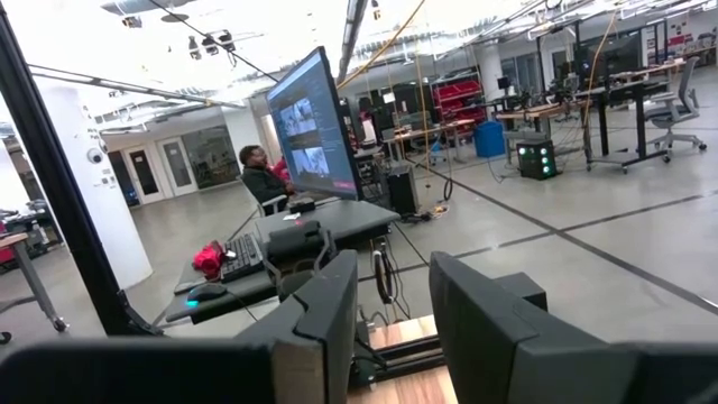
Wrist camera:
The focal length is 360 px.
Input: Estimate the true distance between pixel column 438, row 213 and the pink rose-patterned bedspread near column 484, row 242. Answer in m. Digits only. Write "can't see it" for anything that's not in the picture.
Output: can't see it
Input: depth from camera for the person
Answer in m. Digits only. Write "can't see it" for anything that's not in the picture.
Output: 3.40
Input: the depth at the big screen, in m? Digits only. Write "can't see it" for anything that's not in the picture.
Output: 1.19
Input: What distance is pixel column 595, row 73 from the camera at, in m? Digits only.
Output: 4.42
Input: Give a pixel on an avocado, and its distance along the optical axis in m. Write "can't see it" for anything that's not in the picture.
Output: can't see it
